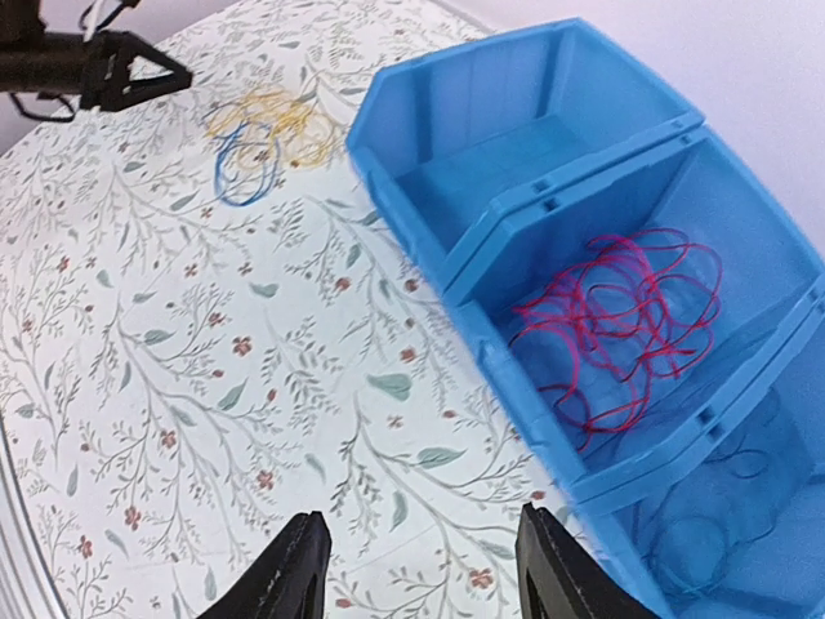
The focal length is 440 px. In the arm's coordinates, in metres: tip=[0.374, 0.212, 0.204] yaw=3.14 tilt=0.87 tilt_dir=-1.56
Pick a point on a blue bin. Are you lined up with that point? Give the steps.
Blue bin: pixel (517, 112)
Going straight down, the gripper lands at: (425, 509)
Offset right in the image ~ 0.097 m
Offset up in the image ~ 0.334 m
Image right, in the arm's axes = (cos(yaw), sin(yaw)) = (cos(3.14), sin(3.14)) = (-1.000, 0.002)
Image up, in the arm's axes = (-sin(yaw), cos(yaw)) = (-0.002, -1.000)
Move = offset right * image right + offset up * image up = 0.097 * (-1.000, 0.002) + 0.334 * (-0.002, -1.000) = (-0.098, -0.334) m
Target = tip + move = (0.374, 0.212) + (-0.098, -0.334) = (0.276, -0.122) m
Length of the move = sqrt((-0.098)**2 + (-0.334)**2) = 0.348 m
Lined up (within 0.02 m)? 0.348 >= 0.02, so no
